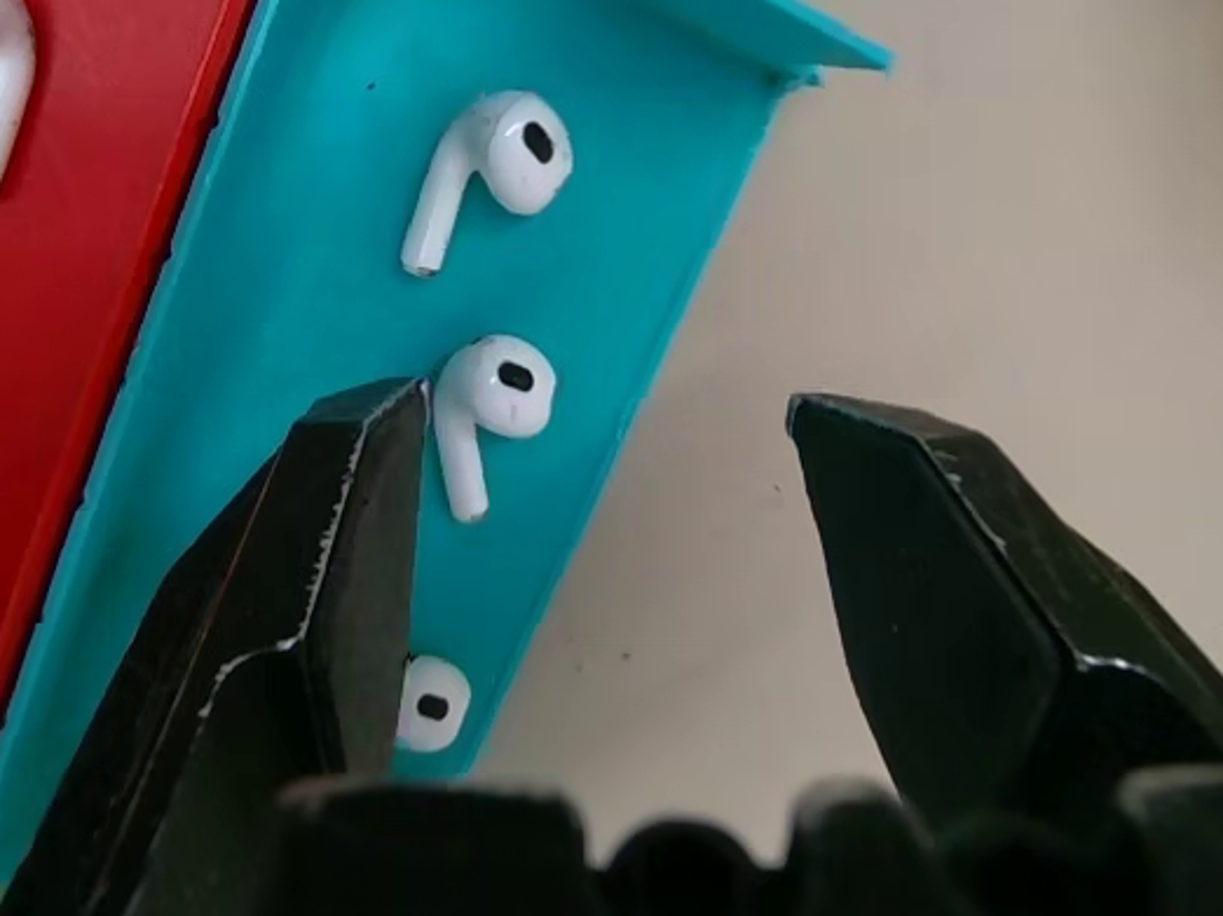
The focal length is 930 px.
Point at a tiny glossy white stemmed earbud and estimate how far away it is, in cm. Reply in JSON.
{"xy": [495, 385], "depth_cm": 13.3}
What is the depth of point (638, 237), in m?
0.143
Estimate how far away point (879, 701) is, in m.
0.084
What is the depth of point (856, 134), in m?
0.149
